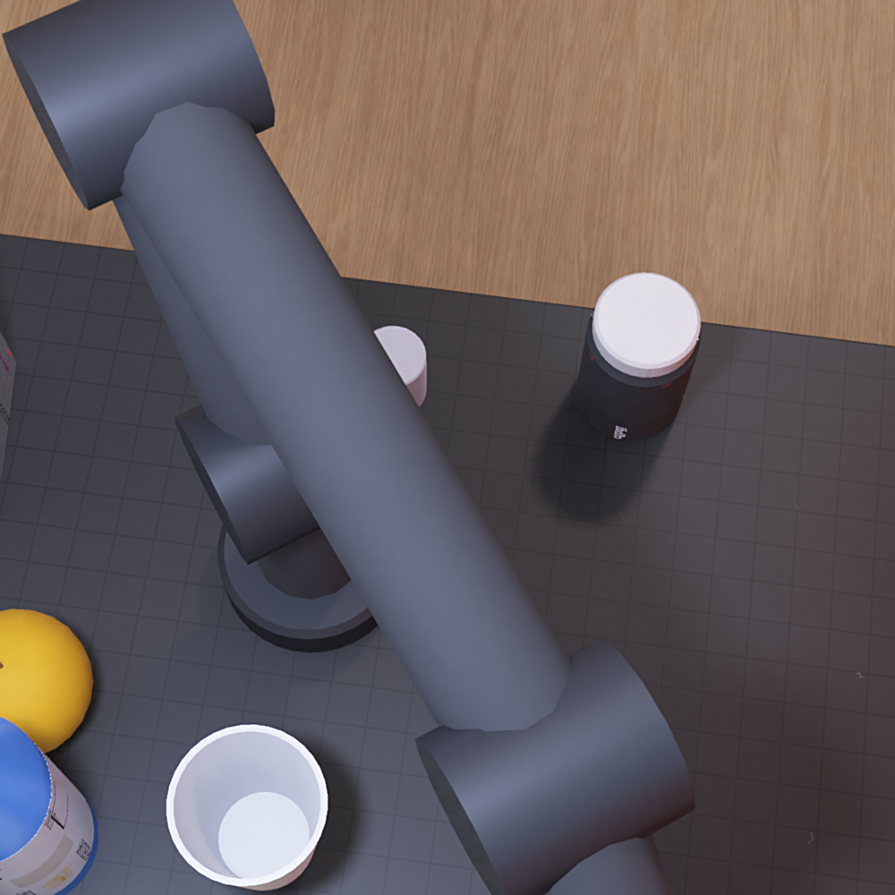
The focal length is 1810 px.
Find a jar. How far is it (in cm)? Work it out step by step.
Pixel: (638, 355)
Opposite edges: (583, 345), (693, 367)
Size in the image = √((693 - 583)² + (367 - 345)²) = 112 px
Actual size ≈ 5.9 cm
Distance = focal length · actual size / size in the image = 1810 · 5.9 / 112 = 95.3 cm
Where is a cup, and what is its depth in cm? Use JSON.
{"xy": [248, 807], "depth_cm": 95.5}
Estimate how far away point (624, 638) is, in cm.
99.4
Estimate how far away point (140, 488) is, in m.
1.025
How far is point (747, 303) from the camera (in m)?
1.846
